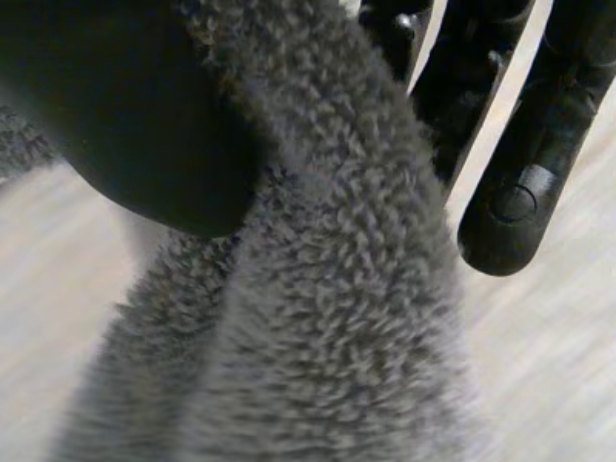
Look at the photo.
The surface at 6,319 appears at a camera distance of 76.7 centimeters.
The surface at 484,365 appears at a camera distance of 62.9 centimeters.
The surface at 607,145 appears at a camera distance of 72.5 centimeters.
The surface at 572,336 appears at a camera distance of 62.6 centimeters.
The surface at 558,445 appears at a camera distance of 57.6 centimeters.
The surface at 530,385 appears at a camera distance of 60.9 centimeters.
